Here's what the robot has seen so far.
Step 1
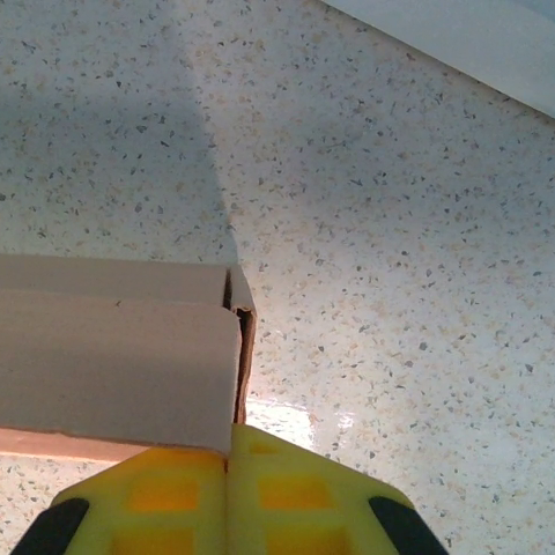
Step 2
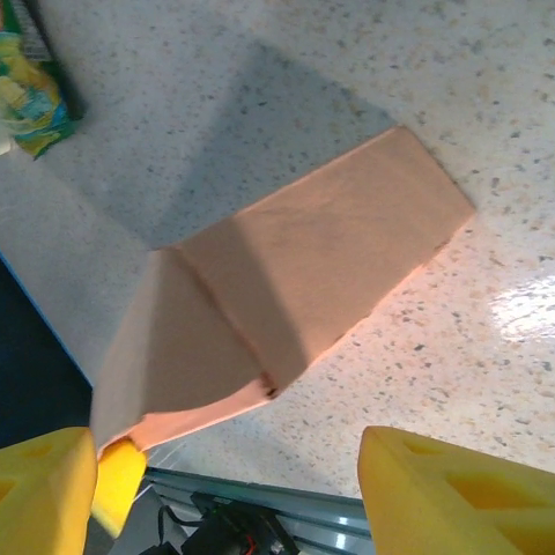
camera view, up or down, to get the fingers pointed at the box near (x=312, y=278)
up

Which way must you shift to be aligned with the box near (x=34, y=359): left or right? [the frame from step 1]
left

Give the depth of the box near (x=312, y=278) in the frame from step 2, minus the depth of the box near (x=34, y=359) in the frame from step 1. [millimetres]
24 mm

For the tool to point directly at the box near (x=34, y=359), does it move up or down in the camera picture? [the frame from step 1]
up

